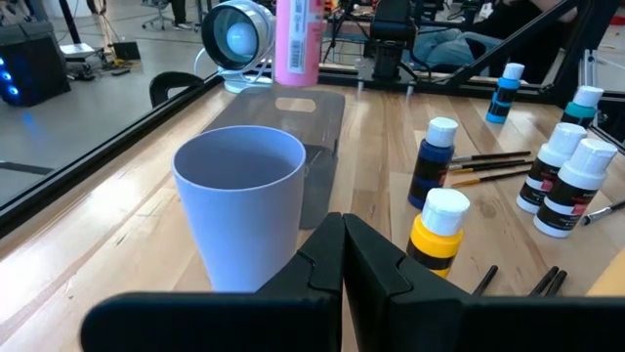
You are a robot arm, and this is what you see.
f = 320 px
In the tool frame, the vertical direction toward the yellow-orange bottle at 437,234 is down.
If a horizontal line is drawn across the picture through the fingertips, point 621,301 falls below it.
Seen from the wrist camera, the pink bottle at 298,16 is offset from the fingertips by 27 millimetres to the left.
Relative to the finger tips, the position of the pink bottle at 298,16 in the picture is higher.
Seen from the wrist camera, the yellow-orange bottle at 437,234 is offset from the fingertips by 70 millimetres to the right.
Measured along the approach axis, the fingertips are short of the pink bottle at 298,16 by 251 millimetres.
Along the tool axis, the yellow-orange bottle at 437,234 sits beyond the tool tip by 86 millimetres.
